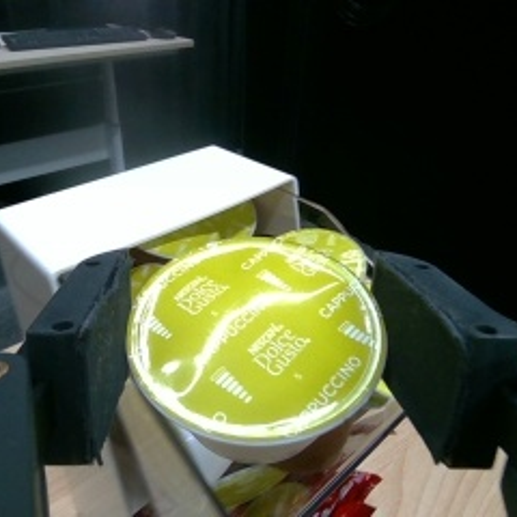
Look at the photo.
Tell me if the round yellow-green foil-lidded coffee capsule at pixel (257, 330) is wider than 6 cm. (yes/no) Answer: No
How far back from the lens is the round yellow-green foil-lidded coffee capsule at pixel (257, 330)? [cm] Answer: 9.0
